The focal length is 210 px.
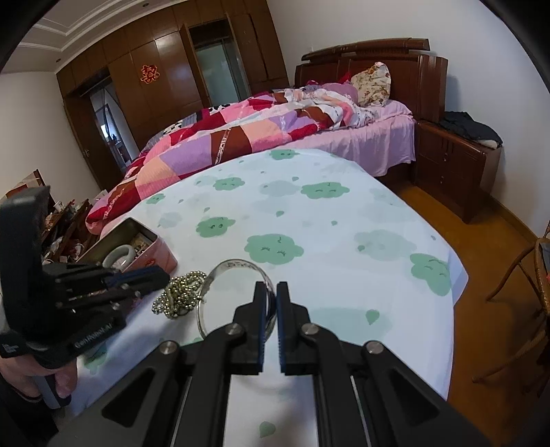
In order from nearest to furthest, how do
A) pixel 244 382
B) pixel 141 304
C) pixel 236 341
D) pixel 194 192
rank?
pixel 236 341, pixel 244 382, pixel 141 304, pixel 194 192

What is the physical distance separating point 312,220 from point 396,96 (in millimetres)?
1484

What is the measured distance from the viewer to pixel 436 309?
0.409 ft

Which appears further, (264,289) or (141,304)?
(141,304)

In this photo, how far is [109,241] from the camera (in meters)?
0.293

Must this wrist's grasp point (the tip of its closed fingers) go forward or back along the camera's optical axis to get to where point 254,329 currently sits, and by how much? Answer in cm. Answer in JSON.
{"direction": "back", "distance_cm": 4.8}

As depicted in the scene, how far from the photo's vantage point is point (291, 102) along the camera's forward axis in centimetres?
116.9

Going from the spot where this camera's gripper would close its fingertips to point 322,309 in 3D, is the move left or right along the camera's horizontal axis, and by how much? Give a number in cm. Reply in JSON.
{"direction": "right", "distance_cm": 4.5}

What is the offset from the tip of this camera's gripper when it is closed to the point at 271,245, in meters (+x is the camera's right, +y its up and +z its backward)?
(0.003, 0.024, -0.114)

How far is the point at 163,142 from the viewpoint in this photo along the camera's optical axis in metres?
1.024

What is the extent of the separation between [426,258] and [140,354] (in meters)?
0.307

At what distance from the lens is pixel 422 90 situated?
0.814 m

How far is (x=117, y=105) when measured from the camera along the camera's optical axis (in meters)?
2.914

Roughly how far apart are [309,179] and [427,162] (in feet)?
3.912

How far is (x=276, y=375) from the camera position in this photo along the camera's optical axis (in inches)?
5.24

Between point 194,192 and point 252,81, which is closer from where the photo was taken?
point 194,192

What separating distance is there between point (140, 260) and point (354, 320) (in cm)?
23.3

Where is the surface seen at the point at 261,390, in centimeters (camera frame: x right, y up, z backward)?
(-0.6, -11.6, -12.6)

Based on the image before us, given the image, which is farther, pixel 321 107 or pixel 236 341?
pixel 321 107

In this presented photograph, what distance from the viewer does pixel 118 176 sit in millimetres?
3164

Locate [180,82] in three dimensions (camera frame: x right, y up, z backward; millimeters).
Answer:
(-1307, 2264, -2325)

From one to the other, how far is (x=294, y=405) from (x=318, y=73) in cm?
255.8

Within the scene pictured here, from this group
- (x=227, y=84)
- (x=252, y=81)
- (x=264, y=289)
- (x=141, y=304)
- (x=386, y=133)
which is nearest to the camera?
(x=264, y=289)

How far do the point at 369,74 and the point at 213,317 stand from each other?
1707mm

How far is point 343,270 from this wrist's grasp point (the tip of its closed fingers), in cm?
9.1

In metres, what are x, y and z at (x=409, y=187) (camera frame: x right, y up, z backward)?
(0.960, 0.321, -1.178)

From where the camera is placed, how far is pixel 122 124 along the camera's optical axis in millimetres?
3287
